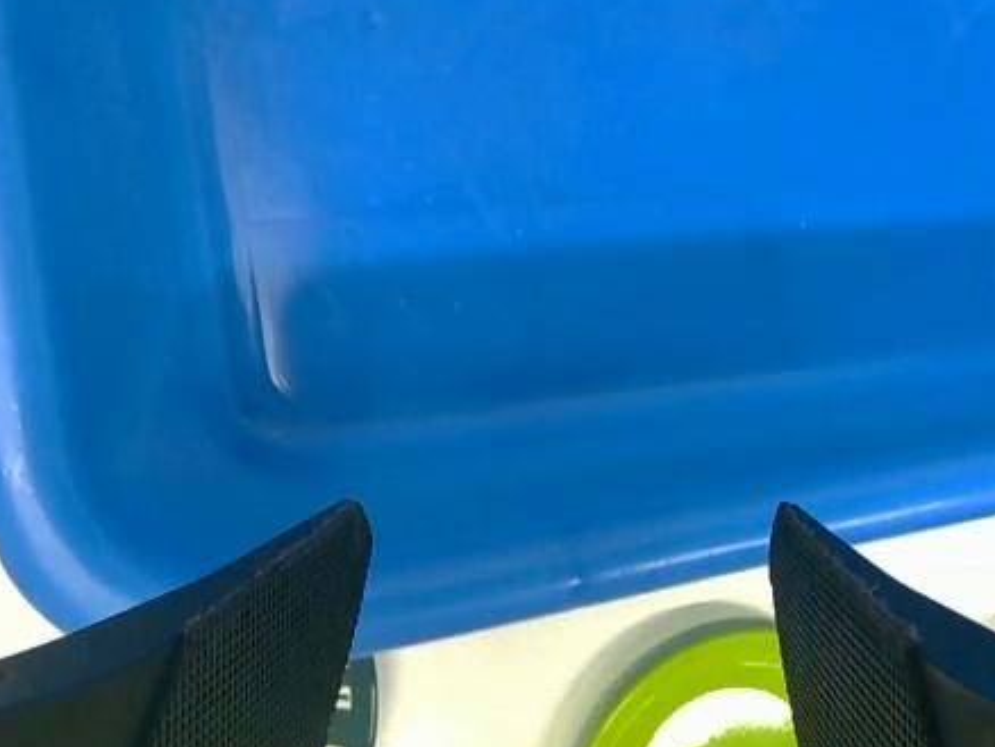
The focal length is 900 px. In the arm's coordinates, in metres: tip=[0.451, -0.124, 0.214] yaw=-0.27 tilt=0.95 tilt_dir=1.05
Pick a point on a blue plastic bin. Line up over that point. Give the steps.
Blue plastic bin: pixel (591, 216)
Going straight down, the gripper lands at: (415, 476)
Gap right in the image ~ 0.066 m
Gap up in the image ~ 0.101 m
Image right, in the arm's axes = (cos(yaw), sin(yaw)) = (cos(-0.27), sin(-0.27)) = (0.964, -0.267)
Image up, in the arm's axes = (-sin(yaw), cos(yaw)) = (0.267, 0.964)
Move = gap right * image right + gap up * image up = 0.066 * (0.964, -0.267) + 0.101 * (0.267, 0.964) = (0.091, 0.080) m
Target = tip + move = (0.451, -0.124) + (0.091, 0.080) = (0.542, -0.044) m
Distance to move = sqrt(0.091**2 + 0.080**2) = 0.121 m
Lined up to begin with (within 0.02 m)? 0.121 >= 0.02, so no
